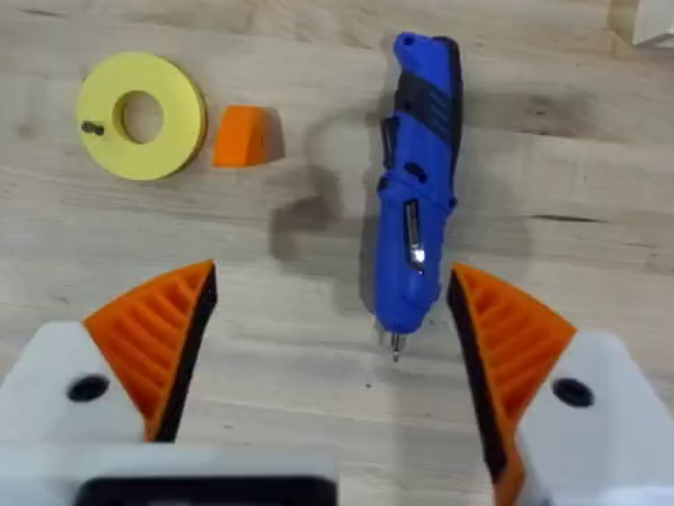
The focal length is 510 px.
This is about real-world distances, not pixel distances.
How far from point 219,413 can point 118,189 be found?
19.7 cm

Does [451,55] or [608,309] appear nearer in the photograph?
[451,55]

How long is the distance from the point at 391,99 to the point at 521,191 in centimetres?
12.0

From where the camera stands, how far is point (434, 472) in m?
0.433

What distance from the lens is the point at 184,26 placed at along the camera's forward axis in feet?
1.187

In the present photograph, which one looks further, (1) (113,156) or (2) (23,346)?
(2) (23,346)

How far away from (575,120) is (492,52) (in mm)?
79

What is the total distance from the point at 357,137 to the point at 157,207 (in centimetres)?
16.0

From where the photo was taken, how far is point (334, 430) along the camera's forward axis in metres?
0.425

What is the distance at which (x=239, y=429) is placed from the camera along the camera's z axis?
1.388 ft

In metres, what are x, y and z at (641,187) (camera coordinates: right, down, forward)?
(0.227, -0.049, 0.391)

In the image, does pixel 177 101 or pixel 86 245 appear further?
pixel 86 245

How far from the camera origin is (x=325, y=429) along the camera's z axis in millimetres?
424

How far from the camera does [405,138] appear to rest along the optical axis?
13.65 inches

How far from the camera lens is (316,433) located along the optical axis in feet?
1.393

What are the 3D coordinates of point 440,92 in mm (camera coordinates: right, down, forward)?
(68, -106, 340)

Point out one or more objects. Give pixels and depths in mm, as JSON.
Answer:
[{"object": "small dark screw", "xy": [91, 127], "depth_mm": 351}]

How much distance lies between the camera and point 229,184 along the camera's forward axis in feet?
1.262
